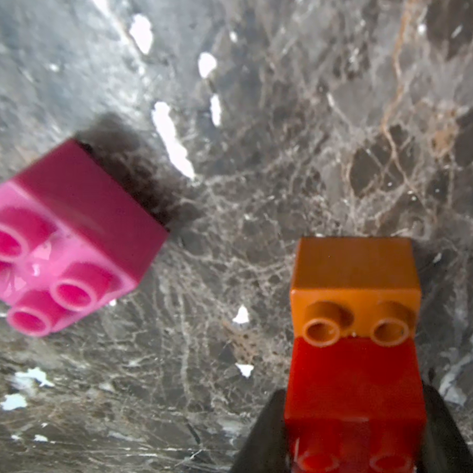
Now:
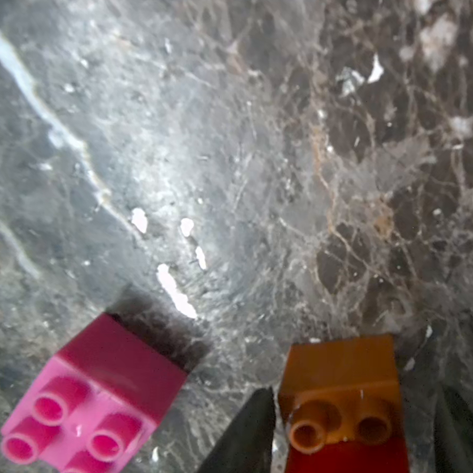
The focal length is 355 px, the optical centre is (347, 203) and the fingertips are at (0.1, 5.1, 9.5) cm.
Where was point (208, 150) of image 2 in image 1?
out of view
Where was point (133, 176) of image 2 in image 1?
out of view
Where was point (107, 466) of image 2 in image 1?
[72, 313]
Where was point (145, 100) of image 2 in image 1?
out of view
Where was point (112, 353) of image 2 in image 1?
[87, 195]
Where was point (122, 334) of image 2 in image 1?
[96, 173]
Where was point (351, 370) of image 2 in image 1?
[373, 276]
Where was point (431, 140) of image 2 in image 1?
out of view
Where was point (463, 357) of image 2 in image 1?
[457, 288]
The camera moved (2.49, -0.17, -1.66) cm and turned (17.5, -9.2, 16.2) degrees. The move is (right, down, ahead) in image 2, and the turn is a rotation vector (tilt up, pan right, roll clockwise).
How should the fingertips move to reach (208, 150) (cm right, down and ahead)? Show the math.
In image 1: out of view, so can't triangulate
Depth ≈ 9.4 cm
Right of the camera = (x - centre x) × depth / focal length = (208 - 347) × 9.4 / 355 = -3.7 cm
Down from the camera = (y - centre y) × depth / focal length = (150 - 203) × 9.4 / 355 = -1.4 cm
Offset = (right, down, depth) - fingertips = (-3.7, -1.4, 9.4) - (0.1, 5.1, 9.5) = (-3.8, -6.5, -0.1) cm
Between the fingers? no
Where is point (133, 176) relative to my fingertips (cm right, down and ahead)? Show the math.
In image 1: out of view, so can't triangulate
Depth ≈ 9.6 cm
Right of the camera = (x - centre x) × depth / focal length = (133 - 347) × 9.6 / 355 = -5.8 cm
Down from the camera = (y - centre y) × depth / focal length = (176 - 203) × 9.6 / 355 = -0.7 cm
Offset = (right, down, depth) - fingertips = (-5.8, -0.7, 9.6) - (0.1, 5.1, 9.5) = (-5.9, -5.8, 0.1) cm
Between the fingers? no
